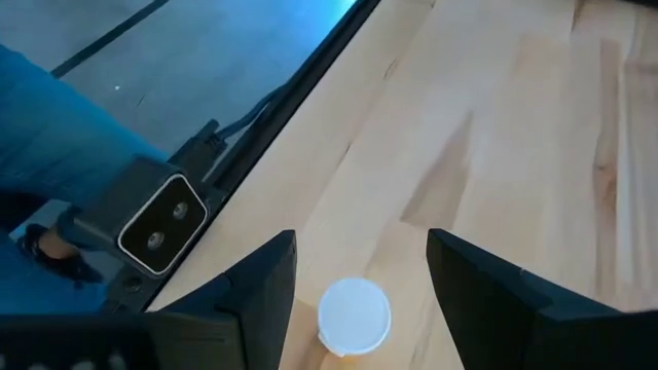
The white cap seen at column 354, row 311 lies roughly 2.8 cm from the fingertips.
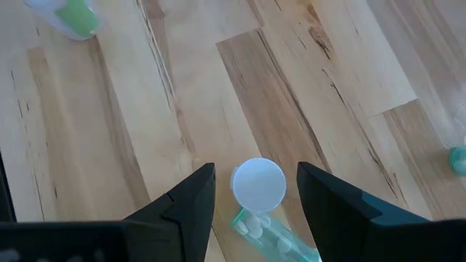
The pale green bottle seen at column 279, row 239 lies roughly 8.0 cm from the fingertips.
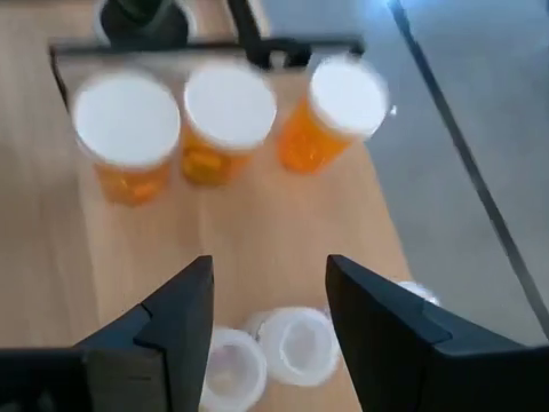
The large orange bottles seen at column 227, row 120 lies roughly 8.6 cm from the fingertips.
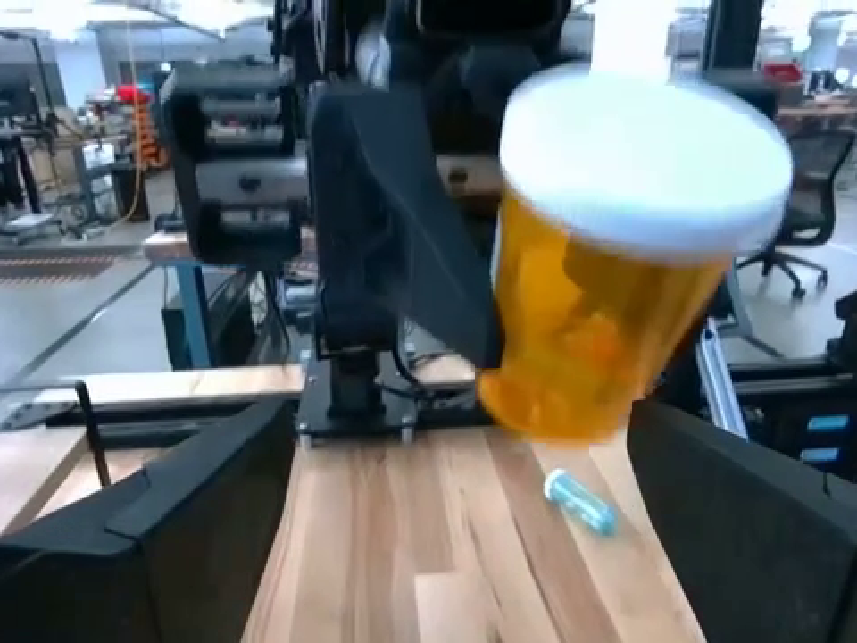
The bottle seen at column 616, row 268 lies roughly 4.1 cm from the fingertips.
